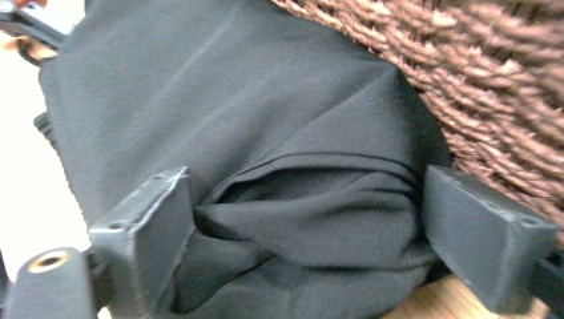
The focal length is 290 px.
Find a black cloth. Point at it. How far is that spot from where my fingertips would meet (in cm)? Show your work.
Where the fingertips would meet: pixel (304, 176), depth ≈ 11.2 cm
Black cloth: pixel (216, 87), depth ≈ 11.0 cm
Forward = object depth - fingertip depth = 11.0 - 11.2 = -0.2 cm
Right of the fingertips ≈ -3.4 cm
Down from the fingertips ≈ -3.4 cm
Straight-line distance = sqrt(forward^2 + right^2 + down^2) = sqrt((-0.2)^2 + (-3.4)^2 + (-3.4)^2) = 4.8 cm
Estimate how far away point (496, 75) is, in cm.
8.4
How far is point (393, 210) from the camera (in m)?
0.088
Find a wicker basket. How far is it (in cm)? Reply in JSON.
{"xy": [475, 49], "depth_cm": 8.5}
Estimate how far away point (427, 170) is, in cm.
8.8
